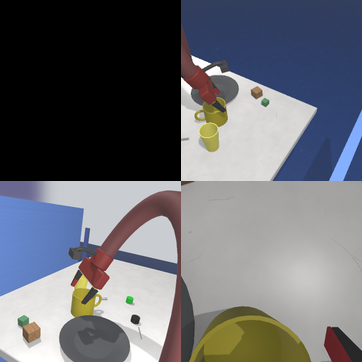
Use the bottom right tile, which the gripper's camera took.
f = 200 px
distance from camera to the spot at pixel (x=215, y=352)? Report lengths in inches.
It's roughly 8.0 inches from the lens.
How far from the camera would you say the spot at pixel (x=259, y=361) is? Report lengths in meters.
Its depth is about 0.212 meters.
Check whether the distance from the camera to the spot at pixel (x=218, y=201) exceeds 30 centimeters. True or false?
false
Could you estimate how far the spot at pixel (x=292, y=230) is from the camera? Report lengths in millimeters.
I'd say 237 millimeters.
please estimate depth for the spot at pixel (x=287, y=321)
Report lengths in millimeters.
Around 226 millimeters.
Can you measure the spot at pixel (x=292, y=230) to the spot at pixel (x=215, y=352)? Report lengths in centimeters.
I'd say 15.5 centimeters.
